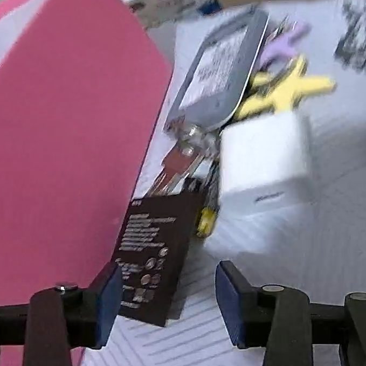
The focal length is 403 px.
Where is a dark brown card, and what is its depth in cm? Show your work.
Pixel: (154, 256)
Endpoints: (130, 318), (169, 194)
Apparent size = √((169 − 130)² + (318 − 194)²) = 130 px
Actual size ≈ 6.5 cm
Depth = focal length × actual size ÷ apparent size = 403 × 6.5 ÷ 130 = 20.1 cm
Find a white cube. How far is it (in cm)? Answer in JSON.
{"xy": [263, 159], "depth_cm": 17.6}
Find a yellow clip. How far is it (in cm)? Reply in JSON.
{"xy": [292, 88], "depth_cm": 20.6}
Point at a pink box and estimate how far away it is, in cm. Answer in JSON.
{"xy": [38, 154], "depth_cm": 18.3}
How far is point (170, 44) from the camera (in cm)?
31.0
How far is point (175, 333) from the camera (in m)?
0.173
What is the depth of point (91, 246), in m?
0.206
